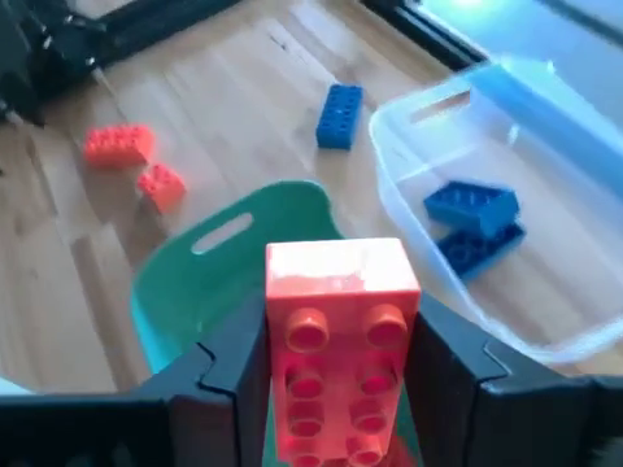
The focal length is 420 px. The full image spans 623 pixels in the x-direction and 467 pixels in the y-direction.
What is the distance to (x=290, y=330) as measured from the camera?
8.5 cm

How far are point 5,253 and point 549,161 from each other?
49.6cm

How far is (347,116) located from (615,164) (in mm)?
220

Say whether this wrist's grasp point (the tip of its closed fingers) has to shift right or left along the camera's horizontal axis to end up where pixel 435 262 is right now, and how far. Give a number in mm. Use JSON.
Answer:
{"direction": "right", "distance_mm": 81}

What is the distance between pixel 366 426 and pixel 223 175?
325mm

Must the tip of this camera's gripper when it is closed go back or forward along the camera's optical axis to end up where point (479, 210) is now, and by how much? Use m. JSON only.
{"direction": "forward", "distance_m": 0.182}

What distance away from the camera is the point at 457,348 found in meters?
0.07

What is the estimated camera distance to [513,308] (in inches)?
12.23

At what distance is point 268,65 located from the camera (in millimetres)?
467

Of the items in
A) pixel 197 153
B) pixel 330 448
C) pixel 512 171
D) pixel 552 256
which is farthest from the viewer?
pixel 197 153

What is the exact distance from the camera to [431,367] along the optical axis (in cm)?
7.0

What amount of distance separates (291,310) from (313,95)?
1.262 ft

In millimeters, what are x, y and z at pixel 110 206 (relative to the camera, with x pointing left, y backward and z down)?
(192, -392, -25)

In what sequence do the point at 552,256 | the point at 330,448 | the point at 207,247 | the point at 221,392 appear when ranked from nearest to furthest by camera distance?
the point at 221,392
the point at 330,448
the point at 207,247
the point at 552,256

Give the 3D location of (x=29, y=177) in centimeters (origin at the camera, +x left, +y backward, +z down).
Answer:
(29.6, -42.3, -5.9)

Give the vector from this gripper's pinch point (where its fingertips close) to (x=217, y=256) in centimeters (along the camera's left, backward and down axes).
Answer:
(7.3, -19.2, -0.3)

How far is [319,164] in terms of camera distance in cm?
39.2

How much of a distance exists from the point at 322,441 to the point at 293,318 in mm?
42

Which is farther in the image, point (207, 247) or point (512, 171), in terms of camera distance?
point (512, 171)

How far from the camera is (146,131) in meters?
0.41

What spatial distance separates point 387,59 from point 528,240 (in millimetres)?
241

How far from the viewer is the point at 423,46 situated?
0.45 meters

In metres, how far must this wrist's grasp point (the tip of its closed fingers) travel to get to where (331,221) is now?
0.19

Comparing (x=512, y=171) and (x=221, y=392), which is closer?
(x=221, y=392)

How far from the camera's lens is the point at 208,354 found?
0.229ft

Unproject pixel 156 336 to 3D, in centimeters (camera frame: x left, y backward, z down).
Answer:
(9.8, -26.0, 6.5)
